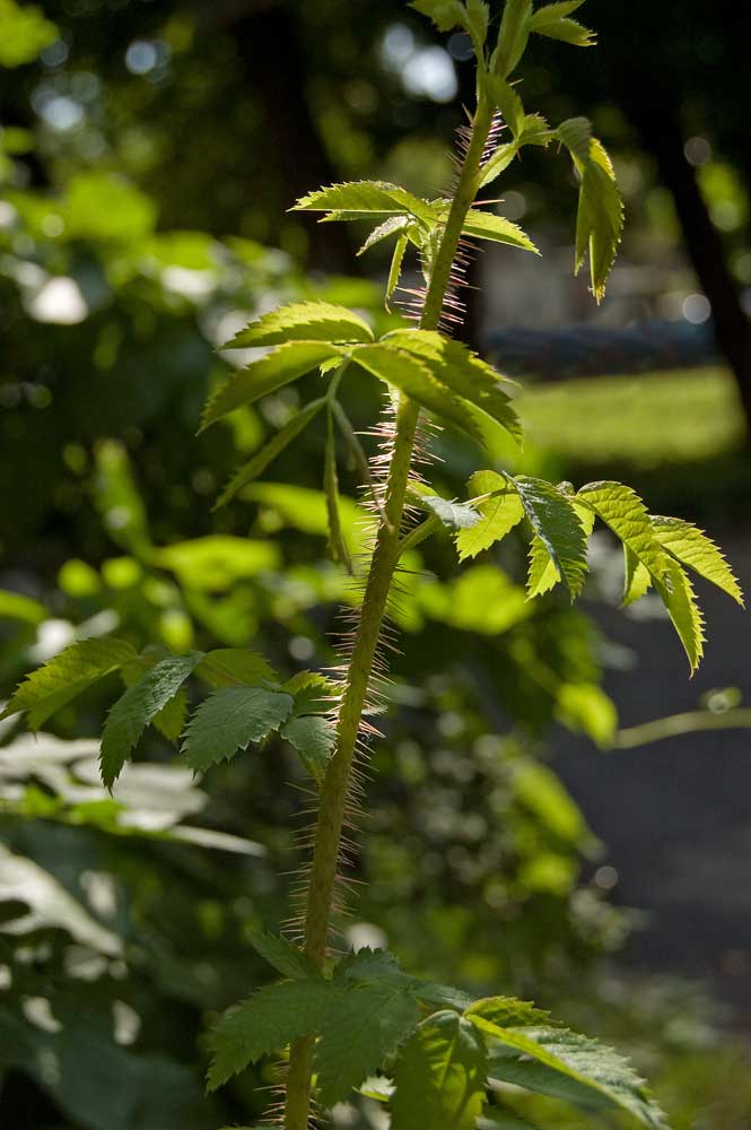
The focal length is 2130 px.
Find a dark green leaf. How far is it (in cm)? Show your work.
Location: (333, 501)
Edge pixels: (329, 411), (342, 567)
Size in the image = sqrt((342 - 329)**2 + (567 - 411)**2) = 157 px
Real size ~ 3.1 cm
Distance from the camera = focal length * real size / size in the image = 2130 * 3.1 / 157 = 42.1 cm
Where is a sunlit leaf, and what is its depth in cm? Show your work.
Location: (303, 326)
Edge pixels: (223, 346), (365, 321)
Size in the image = sqrt((365 - 223)**2 + (346 - 321)**2) = 144 px
Real size ~ 3.1 cm
Distance from the camera = focal length * real size / size in the image = 2130 * 3.1 / 144 = 45.9 cm
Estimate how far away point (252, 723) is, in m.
0.450
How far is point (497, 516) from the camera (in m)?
0.490
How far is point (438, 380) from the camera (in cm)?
44.2
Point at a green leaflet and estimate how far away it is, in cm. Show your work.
Location: (593, 201)
Edge pixels: (582, 118), (600, 301)
Size in the image = sqrt((600 - 582)**2 + (301 - 118)**2) = 184 px
Real size ~ 3.8 cm
Distance from the camera = focal length * real size / size in the image = 2130 * 3.8 / 184 = 44.0 cm
